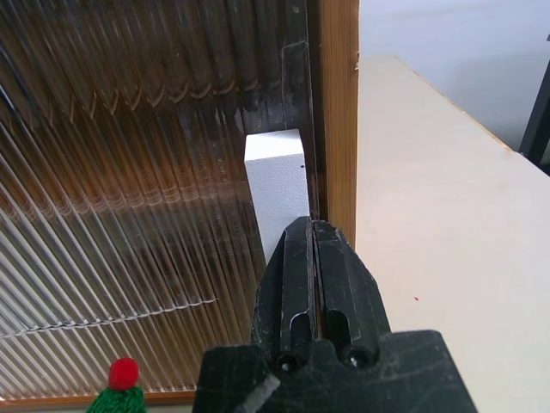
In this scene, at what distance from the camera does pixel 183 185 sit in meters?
0.13

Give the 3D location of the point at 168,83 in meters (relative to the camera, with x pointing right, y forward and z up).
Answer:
(-0.035, 0.111, 0.041)

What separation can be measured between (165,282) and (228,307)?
0.112 ft

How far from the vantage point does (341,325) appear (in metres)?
0.07

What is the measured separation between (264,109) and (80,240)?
99 mm

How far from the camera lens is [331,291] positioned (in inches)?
2.92

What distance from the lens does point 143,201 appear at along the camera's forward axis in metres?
0.14

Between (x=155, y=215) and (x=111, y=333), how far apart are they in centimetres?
8.5

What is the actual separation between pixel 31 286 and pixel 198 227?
0.299 ft

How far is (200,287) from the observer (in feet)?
0.54

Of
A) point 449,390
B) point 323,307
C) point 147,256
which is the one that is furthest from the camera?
point 147,256

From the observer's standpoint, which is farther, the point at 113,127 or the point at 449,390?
the point at 113,127

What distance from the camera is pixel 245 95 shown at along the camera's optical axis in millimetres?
114

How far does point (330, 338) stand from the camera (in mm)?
72

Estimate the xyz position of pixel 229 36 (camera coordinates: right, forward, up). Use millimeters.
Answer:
(-14, 104, 53)

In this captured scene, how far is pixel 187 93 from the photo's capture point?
0.11 m

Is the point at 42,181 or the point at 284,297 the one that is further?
the point at 42,181

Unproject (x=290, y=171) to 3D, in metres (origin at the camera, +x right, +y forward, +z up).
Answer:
(0.005, 0.098, 0.010)

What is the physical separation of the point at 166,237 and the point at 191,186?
0.03 m

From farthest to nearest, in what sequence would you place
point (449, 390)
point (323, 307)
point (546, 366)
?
point (546, 366) > point (323, 307) > point (449, 390)

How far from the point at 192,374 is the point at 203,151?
0.492 feet

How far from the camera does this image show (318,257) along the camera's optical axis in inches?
3.46

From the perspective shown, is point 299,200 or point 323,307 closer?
point 323,307
